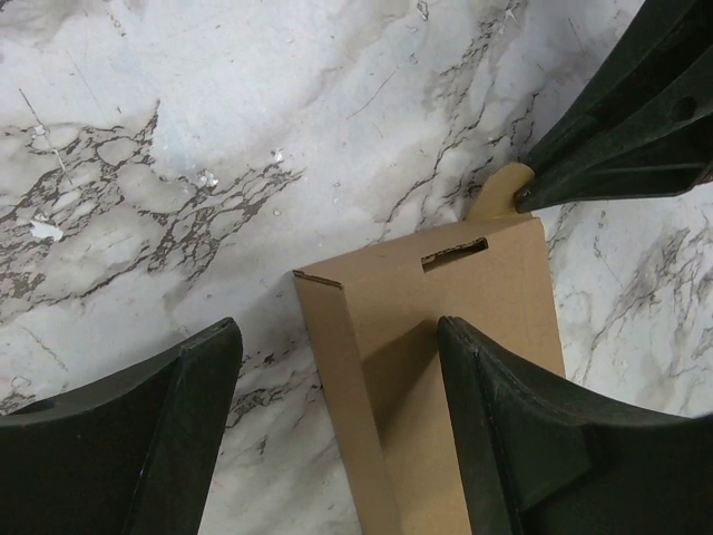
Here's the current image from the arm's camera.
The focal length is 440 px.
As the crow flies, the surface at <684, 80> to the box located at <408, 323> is 5.3 inches.
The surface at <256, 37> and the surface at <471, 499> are 6.9 inches apart.
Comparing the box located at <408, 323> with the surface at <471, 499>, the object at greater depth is the box located at <408, 323>.
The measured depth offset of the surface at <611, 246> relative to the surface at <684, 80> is 4.9 inches.
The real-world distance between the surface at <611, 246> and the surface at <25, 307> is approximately 12.1 inches.
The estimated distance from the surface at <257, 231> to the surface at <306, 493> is 4.6 inches.
